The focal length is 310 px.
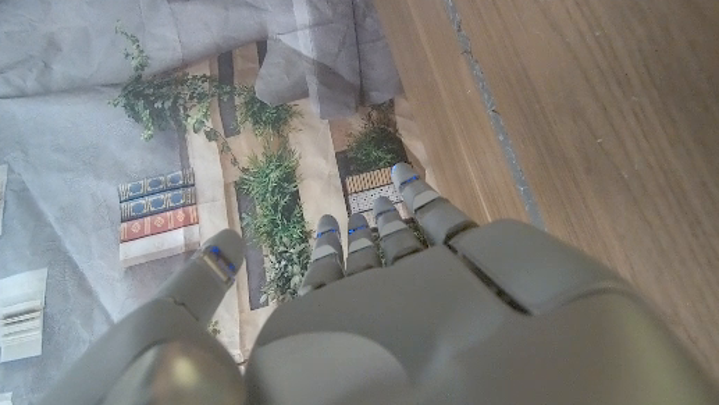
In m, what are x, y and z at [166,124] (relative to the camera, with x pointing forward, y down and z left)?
(0.551, -0.130, 0.351)

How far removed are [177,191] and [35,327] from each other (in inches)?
11.96

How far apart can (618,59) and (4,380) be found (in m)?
0.855

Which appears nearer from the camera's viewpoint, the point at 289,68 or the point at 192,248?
the point at 192,248

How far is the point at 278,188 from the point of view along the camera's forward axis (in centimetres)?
53.0

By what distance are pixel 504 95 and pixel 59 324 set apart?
0.717 m

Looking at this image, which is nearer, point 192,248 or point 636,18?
point 636,18

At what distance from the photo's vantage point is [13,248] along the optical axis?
1.755ft

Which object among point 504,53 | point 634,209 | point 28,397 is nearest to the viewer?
point 634,209

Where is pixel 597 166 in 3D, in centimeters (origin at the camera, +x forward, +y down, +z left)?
(18.4, -2.0, -13.7)

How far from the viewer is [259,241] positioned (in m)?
0.526

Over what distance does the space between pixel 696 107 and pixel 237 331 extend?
21.32 inches

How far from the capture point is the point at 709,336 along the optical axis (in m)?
0.153

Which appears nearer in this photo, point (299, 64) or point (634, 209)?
point (634, 209)

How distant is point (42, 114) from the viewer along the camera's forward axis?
58.1cm

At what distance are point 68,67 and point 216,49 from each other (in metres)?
0.311

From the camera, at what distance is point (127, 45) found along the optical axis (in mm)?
619

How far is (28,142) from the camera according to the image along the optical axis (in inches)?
22.66

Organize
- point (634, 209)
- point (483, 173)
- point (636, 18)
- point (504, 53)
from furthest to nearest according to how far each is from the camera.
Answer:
point (483, 173)
point (504, 53)
point (634, 209)
point (636, 18)

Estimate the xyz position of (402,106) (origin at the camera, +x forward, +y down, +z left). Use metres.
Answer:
(0.552, -0.157, -0.076)

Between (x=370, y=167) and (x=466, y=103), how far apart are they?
227 millimetres

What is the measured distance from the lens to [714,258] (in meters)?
0.140

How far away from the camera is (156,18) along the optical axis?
0.617 meters
